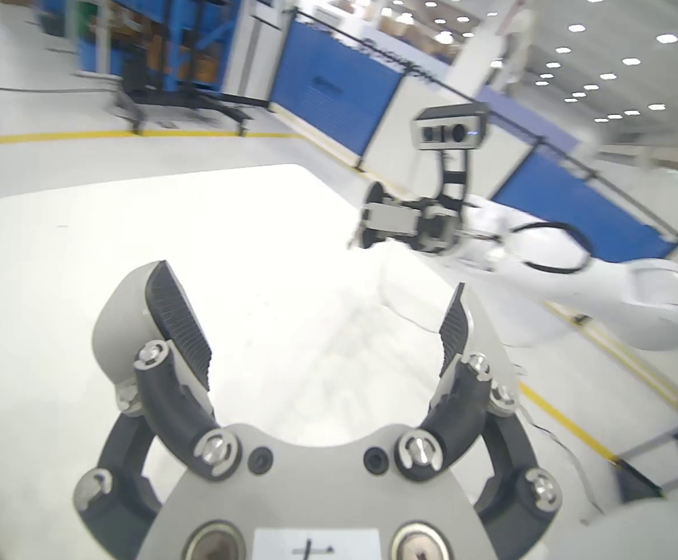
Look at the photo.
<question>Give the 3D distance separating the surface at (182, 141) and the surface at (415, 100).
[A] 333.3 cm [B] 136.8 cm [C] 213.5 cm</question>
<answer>C</answer>
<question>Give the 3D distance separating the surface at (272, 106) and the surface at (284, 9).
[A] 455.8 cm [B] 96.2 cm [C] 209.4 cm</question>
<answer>B</answer>
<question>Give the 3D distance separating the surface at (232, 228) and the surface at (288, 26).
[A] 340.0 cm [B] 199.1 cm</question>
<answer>A</answer>
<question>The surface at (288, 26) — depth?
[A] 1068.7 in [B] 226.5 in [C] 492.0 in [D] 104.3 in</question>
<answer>D</answer>
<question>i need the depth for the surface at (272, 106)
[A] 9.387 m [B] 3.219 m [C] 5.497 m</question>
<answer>B</answer>
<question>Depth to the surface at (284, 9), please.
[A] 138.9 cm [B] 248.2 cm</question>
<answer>B</answer>
